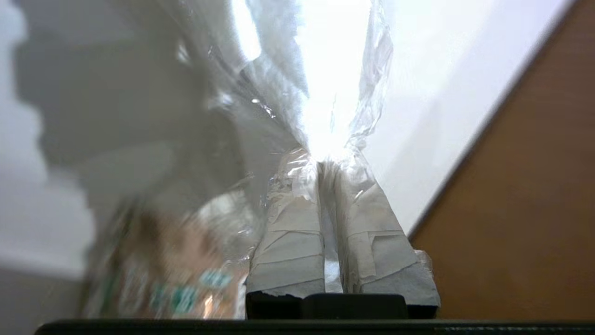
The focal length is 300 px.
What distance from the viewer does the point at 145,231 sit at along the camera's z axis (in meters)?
0.353

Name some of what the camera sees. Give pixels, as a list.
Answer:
- crinkled wrap (279, 69)

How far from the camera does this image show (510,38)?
9.33 inches

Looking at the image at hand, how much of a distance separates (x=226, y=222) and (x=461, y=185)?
244 millimetres

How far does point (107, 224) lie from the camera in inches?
14.29

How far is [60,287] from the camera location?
0.376 meters

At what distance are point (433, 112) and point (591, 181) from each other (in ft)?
0.378

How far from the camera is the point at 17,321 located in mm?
336

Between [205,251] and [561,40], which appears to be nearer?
[561,40]

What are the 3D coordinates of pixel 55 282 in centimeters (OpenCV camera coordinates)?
(-30.8, 14.3, 37.6)

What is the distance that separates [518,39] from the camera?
24.0cm

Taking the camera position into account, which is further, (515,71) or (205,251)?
(205,251)

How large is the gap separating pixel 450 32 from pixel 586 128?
124 mm

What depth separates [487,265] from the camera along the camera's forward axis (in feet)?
0.769

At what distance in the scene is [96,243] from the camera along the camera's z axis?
1.206 ft

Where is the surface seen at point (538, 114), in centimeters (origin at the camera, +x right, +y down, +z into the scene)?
(20.1, -4.6, 24.3)

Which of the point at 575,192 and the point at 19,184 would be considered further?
the point at 19,184

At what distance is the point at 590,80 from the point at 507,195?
0.105 meters
